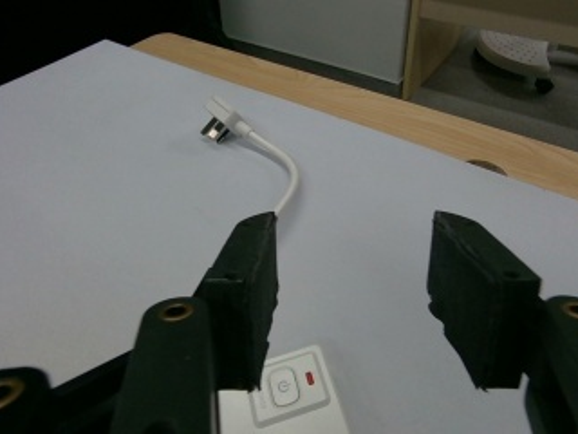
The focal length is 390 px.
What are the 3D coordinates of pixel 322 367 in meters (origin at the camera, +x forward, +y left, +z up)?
(0.205, -0.018, -0.079)

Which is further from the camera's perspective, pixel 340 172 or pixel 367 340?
pixel 340 172

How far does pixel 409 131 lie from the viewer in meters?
0.410

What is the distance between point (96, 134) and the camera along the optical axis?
421 millimetres

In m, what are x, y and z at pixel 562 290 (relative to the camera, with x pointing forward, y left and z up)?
(0.244, -0.181, -0.049)

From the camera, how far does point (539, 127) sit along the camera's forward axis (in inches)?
51.33

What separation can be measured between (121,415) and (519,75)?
74.48 inches

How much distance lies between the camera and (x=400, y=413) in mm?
207

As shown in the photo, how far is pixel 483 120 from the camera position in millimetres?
1359

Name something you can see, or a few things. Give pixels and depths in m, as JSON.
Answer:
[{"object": "plug", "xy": [219, 120], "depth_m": 0.368}]

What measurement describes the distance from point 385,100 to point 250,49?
53.62 inches

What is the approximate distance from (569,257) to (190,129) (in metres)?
0.355

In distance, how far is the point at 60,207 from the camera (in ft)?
1.144

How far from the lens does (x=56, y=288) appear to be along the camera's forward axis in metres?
0.290

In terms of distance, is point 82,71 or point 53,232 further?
point 82,71

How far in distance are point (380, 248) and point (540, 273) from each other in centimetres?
11.0

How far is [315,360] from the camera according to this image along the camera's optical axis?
0.678 feet
